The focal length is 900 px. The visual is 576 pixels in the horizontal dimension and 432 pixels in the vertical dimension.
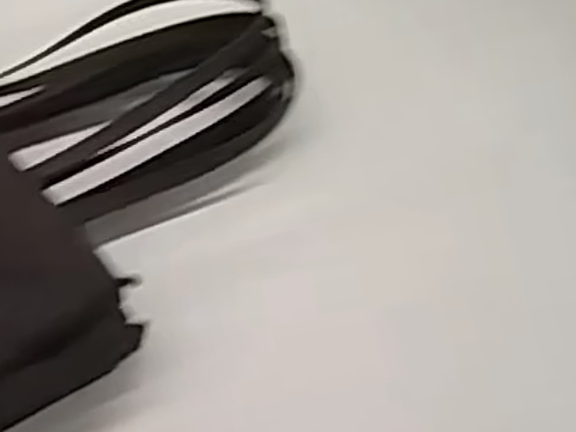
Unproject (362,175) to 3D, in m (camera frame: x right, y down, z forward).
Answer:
(0.058, -0.033, 0.740)

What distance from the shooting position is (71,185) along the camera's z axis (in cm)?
62.1

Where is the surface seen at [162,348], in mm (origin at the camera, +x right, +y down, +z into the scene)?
(-86, 90, 605)

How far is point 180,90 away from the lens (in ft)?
2.30

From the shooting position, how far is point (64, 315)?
21.14 inches

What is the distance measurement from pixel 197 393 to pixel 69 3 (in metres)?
0.39

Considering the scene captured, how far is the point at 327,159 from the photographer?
0.74 m

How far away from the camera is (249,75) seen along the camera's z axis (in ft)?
2.46

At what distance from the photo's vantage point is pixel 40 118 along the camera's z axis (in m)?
0.70

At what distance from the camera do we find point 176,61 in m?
0.75

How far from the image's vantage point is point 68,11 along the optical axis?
78.8 cm

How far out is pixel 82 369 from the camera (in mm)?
579

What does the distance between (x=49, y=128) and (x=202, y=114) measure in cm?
12.3

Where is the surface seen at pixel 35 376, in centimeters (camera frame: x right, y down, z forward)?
(-16.1, 10.3, 55.7)
